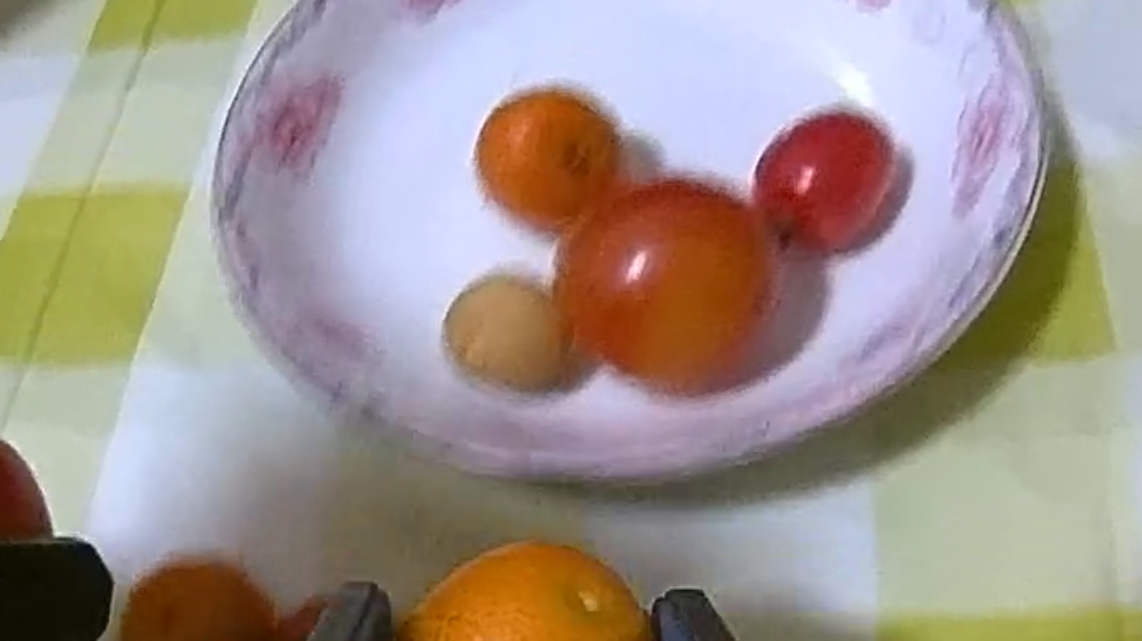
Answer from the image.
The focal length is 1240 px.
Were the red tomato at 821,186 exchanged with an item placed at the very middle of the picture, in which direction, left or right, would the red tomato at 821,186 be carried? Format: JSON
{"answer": "left"}
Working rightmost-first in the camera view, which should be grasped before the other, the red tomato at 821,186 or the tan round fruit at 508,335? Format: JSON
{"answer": "the red tomato"}
